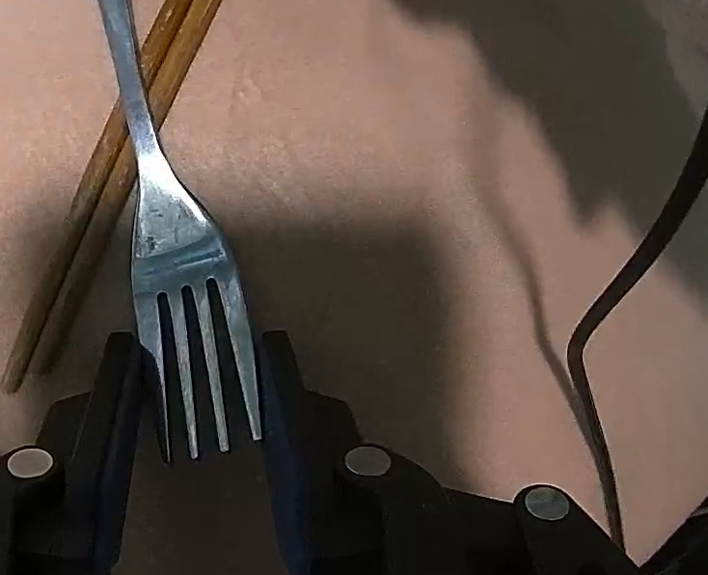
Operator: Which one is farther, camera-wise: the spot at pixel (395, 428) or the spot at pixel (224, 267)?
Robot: spot at pixel (395, 428)
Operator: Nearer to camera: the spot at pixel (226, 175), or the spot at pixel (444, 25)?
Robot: spot at pixel (226, 175)
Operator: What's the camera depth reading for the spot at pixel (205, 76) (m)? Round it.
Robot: 0.14
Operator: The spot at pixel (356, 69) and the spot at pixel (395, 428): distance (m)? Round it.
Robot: 0.10
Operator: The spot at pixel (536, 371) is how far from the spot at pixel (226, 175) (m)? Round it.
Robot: 0.11
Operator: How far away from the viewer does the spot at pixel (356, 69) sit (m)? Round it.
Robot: 0.16
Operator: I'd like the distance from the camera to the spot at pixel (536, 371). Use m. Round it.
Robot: 0.17
